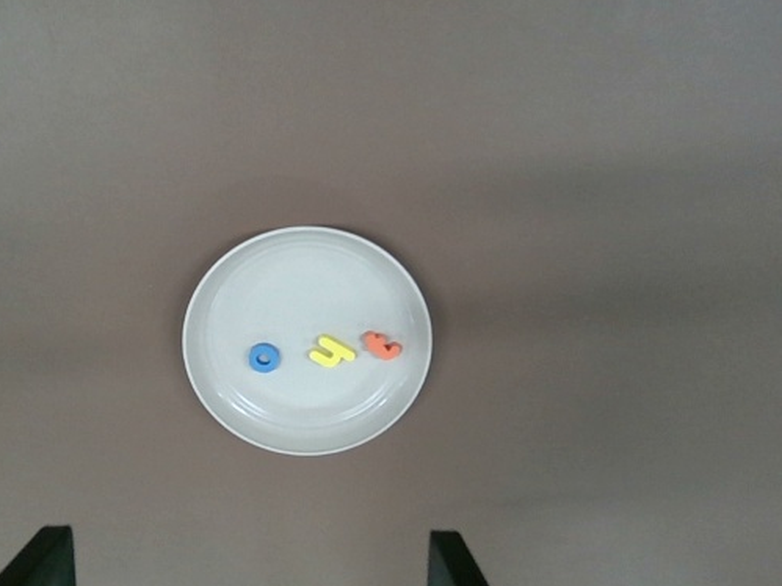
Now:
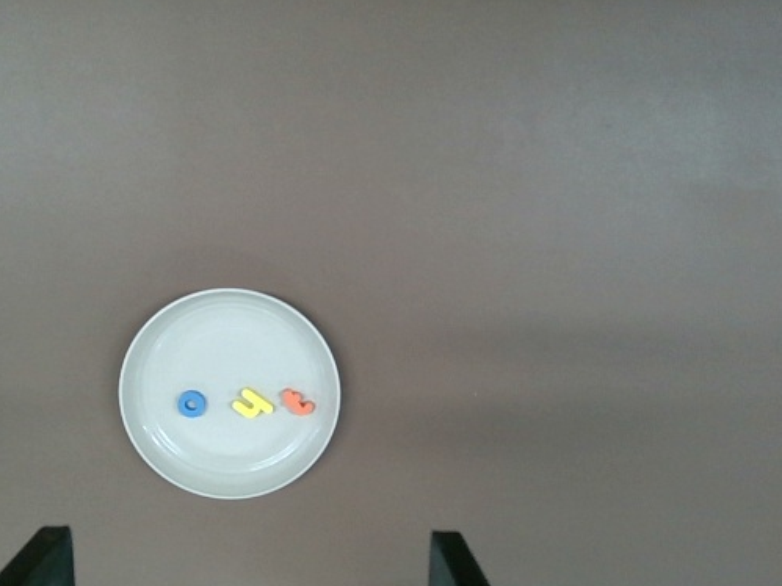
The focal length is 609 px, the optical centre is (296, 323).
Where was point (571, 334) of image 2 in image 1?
[703, 238]
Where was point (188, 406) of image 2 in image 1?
[260, 360]
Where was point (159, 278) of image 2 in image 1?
[211, 220]
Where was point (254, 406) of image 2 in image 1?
[334, 354]
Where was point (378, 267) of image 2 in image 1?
[467, 181]
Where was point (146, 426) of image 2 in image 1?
[216, 386]
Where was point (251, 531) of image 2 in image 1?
[340, 482]
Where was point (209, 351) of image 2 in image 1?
[277, 298]
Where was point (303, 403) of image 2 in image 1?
[388, 346]
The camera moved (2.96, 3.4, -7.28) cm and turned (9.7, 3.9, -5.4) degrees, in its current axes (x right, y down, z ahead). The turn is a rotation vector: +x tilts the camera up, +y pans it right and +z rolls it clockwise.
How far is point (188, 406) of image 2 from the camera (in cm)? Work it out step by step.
In image 1: (260, 360)
Lens distortion: small
With the camera's turn undone = (260, 360) rotated by (-9.7, -3.9, 5.4) degrees = (208, 460)
Shift in y = 460 - 406 = 54 px
Pixels from centre = 460 - 323 = 137 px
Depth = (focal length * move down - pixels from centre * move ahead) / shift = (609 * 3.4 - 137 * (-7.28)) / 54 = (2070.6 - (-997.36)) / 54 = 3067.96 / 54 = 56.8 cm
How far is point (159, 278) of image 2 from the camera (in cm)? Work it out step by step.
In image 1: (211, 220)
Lens distortion: small
With the camera's turn undone = (211, 220) rotated by (-9.7, -3.9, 5.4) degrees = (175, 314)
Shift in y = 314 - 278 = 36 px
Pixels from centre = 314 - 323 = -9 px
Depth = (focal length * move down - pixels from centre * move ahead) / shift = (609 * 3.4 - (-9) * (-7.28)) / 36 = (2070.6 - 65.52) / 36 = 2005.08 / 36 = 55.7 cm
